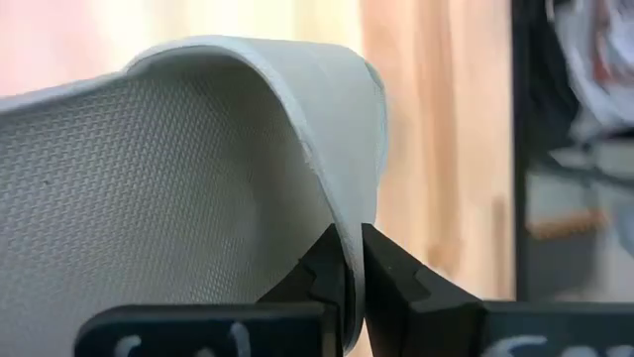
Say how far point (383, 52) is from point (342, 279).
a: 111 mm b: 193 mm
b

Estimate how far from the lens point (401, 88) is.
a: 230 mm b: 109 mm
a

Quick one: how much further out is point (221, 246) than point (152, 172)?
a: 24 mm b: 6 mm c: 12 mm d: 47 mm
a

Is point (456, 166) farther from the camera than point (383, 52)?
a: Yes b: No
a

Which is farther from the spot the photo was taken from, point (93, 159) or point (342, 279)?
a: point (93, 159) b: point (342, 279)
a

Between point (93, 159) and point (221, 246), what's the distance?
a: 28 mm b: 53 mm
b

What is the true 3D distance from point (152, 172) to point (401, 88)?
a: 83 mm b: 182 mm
b

